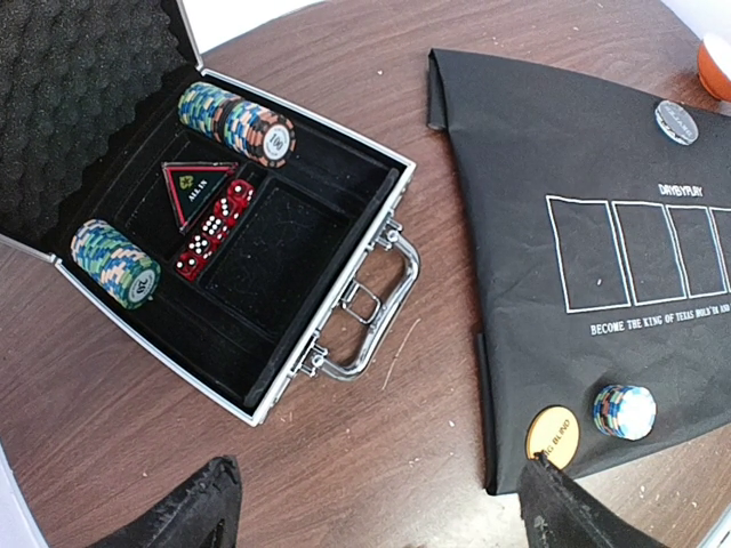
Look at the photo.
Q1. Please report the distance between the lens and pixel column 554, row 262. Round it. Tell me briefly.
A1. Seen from the camera, pixel column 554, row 262 lies at a depth of 28cm.

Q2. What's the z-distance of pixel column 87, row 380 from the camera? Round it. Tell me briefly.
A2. The estimated depth of pixel column 87, row 380 from the camera is 24cm.

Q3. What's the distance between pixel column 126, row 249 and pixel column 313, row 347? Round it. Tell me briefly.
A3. Straight-line distance, pixel column 126, row 249 to pixel column 313, row 347: 15cm.

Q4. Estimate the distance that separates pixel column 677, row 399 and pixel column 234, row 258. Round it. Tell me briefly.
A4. The actual distance between pixel column 677, row 399 and pixel column 234, row 258 is close to 39cm.

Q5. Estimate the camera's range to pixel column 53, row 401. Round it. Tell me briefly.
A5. Pixel column 53, row 401 has a depth from the camera of 23cm.

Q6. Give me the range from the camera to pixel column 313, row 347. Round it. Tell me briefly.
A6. The depth of pixel column 313, row 347 is 23cm.

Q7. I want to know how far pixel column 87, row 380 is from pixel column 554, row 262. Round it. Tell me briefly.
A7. A string stretched from pixel column 87, row 380 to pixel column 554, row 262 would measure 38cm.

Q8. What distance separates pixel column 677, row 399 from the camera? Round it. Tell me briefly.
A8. From where the picture was taken, pixel column 677, row 399 is about 26cm away.

